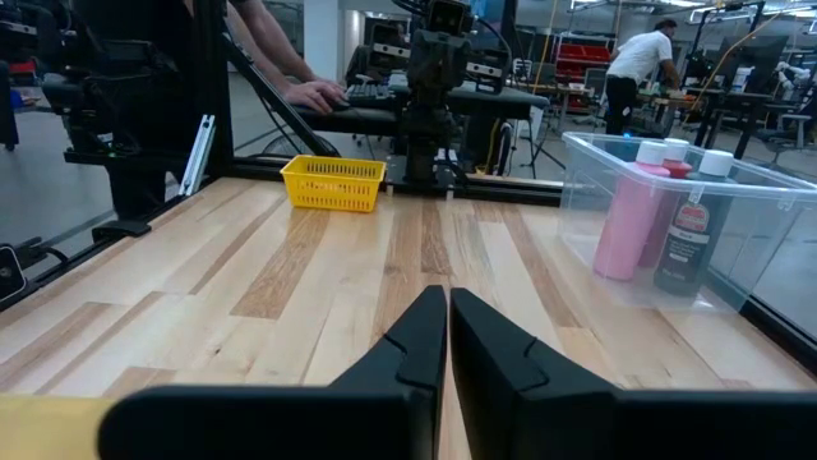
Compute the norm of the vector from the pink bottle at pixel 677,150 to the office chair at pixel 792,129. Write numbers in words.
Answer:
Four hundred twenty-seven centimetres
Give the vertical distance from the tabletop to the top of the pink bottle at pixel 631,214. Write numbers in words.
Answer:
Sixteen centimetres
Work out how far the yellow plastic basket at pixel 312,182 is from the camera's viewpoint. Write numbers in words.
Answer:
Sixty-two centimetres
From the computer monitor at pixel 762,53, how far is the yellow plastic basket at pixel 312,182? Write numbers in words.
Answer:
Four hundred forty-two centimetres
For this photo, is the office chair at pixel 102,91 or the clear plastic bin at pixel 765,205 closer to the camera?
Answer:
The clear plastic bin
